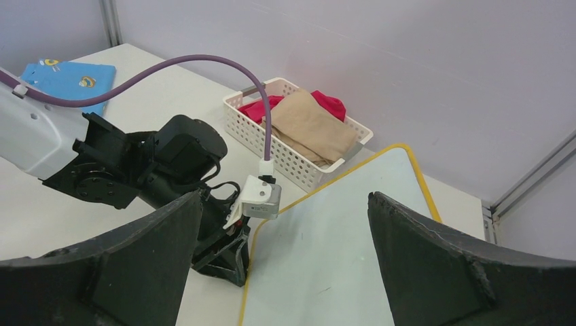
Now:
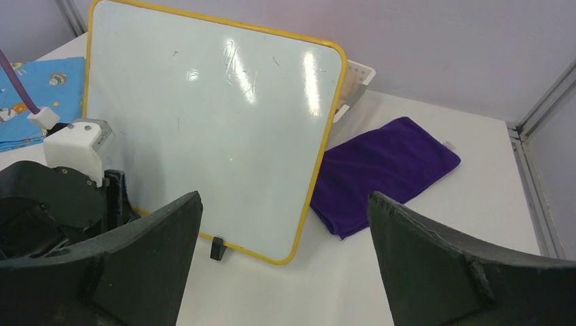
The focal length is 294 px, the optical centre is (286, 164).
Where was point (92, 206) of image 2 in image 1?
moved
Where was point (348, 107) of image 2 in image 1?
[343, 161]
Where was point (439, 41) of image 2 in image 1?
[432, 119]
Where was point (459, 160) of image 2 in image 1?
hidden
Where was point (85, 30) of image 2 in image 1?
[120, 42]
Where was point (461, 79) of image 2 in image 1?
[447, 155]
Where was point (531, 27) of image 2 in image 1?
[509, 124]
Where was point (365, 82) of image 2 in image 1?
[363, 141]
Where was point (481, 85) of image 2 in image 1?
[464, 163]
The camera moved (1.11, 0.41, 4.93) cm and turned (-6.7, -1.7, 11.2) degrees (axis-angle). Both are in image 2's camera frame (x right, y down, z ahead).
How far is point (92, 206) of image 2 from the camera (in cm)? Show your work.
Same point in image 1: it moved, so can't triangulate
Depth by eye ≈ 26.4 cm
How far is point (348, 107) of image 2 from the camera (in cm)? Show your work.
Same point in image 1: (343, 161)
Lens distortion: small
Without the rotation = (343, 161) rotated by (6.7, 1.7, -11.2) degrees = (348, 114)
Parallax in y = 114 − 107 = 7 px, too small to triangulate
Depth by eye ≈ 51.9 cm
